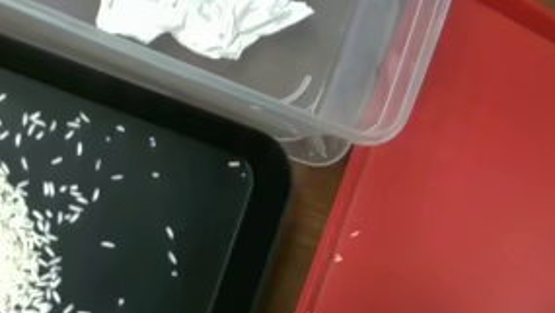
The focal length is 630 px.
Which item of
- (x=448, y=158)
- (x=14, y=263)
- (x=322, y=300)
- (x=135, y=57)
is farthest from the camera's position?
(x=448, y=158)

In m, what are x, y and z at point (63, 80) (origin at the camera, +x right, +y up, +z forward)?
(-0.109, 0.039, 0.327)

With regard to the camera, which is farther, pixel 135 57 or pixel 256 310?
pixel 256 310

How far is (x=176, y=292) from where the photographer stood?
34.5cm

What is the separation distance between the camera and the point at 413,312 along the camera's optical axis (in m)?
0.382

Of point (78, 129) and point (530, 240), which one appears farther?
point (530, 240)

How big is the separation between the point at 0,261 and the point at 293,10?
19.8 centimetres

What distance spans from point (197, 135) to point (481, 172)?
18.4 cm

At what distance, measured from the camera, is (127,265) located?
0.338 metres

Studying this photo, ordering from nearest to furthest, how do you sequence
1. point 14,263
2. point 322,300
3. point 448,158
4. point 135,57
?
point 135,57 → point 14,263 → point 322,300 → point 448,158

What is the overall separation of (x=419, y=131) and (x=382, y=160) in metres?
0.032

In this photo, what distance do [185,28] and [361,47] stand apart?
103 mm

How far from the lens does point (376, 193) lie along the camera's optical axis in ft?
1.247

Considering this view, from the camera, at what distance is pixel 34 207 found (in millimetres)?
326

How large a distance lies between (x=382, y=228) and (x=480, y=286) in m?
0.076

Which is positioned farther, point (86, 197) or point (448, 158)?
point (448, 158)

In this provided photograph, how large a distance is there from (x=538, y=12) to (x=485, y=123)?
3.34 inches

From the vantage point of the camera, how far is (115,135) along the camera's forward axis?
0.339 meters

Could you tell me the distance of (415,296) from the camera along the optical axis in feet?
1.258

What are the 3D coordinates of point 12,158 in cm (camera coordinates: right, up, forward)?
(-13.2, 0.0, 32.4)

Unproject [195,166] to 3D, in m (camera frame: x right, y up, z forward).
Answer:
(-0.044, -0.005, 0.351)

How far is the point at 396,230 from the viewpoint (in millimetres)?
382

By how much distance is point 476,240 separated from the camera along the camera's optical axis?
0.397 m
